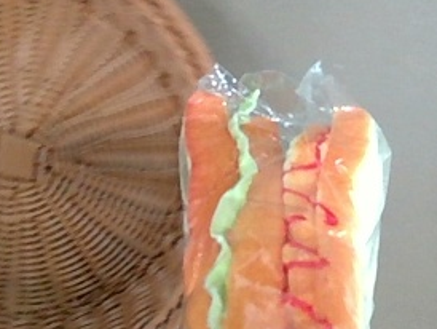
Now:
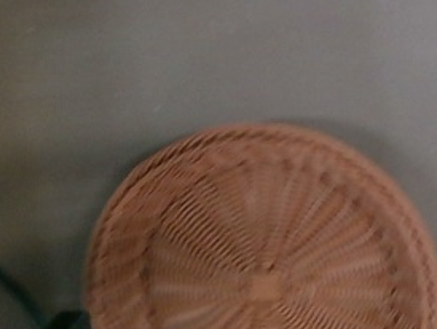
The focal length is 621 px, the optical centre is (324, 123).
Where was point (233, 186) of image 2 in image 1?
[8, 15]
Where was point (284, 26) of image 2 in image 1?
out of view
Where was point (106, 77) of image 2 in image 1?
out of view
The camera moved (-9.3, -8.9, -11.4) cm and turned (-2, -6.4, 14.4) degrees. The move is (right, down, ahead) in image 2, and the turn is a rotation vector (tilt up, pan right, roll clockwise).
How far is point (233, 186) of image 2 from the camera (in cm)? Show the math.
In image 1: (8, 15)
Lens distortion: small
With the camera's turn undone = (8, 15) rotated by (2, 6.4, -14.4) degrees = (71, 69)
Disparity in x = 71 - 233 = -162 px
Pixels from centre = 71 - 324 = -253 px
Depth = (focal length * move right - pixels from centre * move ahead) / disparity = (621 * (-9.3) - (-253) * (-11.4)) / (-162) = (-5775.3 - 2884.2) / (-162) = -8659.5 / (-162) = 53.5 cm
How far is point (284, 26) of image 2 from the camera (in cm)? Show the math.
In image 1: out of view, so can't triangulate
Depth ≈ 52.1 cm
